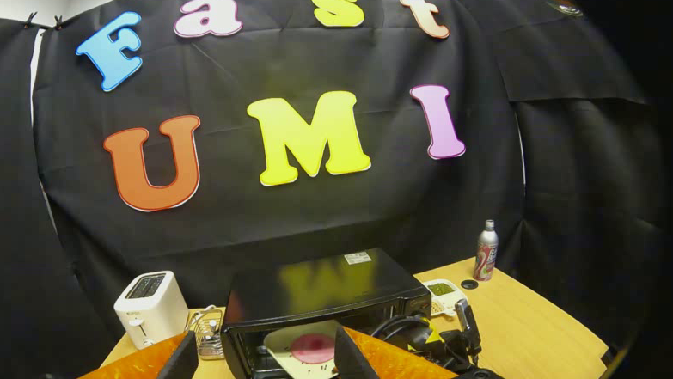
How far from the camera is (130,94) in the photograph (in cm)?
58.6

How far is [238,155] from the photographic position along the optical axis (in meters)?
0.70

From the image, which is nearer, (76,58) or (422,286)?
(422,286)

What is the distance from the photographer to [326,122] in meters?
0.77

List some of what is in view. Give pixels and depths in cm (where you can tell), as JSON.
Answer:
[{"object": "white toaster", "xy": [150, 307], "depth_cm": 39.5}, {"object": "can", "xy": [486, 250], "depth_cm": 62.4}, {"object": "wire basket", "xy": [209, 332]}, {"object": "compartment tray", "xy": [443, 296], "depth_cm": 58.4}, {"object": "black electric oven", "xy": [324, 296], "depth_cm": 38.6}, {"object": "wooden table", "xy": [530, 343]}]

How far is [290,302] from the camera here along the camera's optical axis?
373mm

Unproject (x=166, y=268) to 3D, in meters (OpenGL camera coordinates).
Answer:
(-0.479, -0.253, -0.642)

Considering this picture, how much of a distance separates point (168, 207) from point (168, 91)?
0.38 meters

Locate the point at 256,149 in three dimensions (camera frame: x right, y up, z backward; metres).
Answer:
(-0.211, 0.127, -0.712)

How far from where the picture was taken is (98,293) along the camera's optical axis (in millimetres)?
557

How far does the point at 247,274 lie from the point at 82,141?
669mm

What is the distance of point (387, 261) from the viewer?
0.49 m

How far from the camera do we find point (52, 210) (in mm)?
476

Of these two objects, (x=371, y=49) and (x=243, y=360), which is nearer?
(x=243, y=360)

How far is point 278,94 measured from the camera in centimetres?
72.3

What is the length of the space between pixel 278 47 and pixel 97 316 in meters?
1.12

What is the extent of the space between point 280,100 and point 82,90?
63.0cm

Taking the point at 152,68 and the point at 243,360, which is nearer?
the point at 243,360
